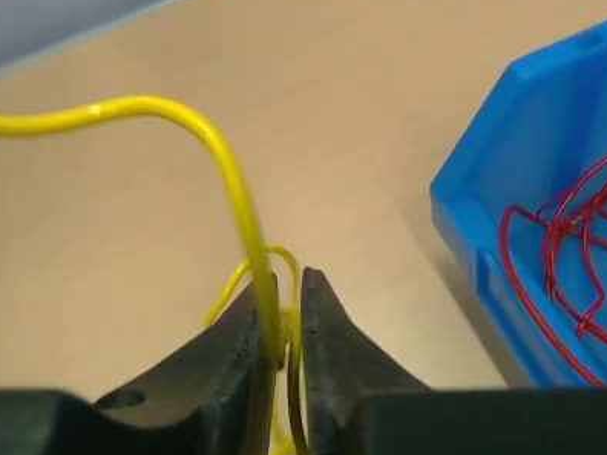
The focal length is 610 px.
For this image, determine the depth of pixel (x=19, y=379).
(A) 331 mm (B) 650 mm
A
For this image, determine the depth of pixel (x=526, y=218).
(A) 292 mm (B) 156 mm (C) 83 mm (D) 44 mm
A
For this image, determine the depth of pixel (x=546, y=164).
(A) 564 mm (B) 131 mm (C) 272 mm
C
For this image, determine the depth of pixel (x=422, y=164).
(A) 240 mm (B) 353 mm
B
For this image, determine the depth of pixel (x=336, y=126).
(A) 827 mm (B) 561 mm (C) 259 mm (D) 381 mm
D
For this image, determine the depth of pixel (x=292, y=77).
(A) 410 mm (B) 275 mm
A
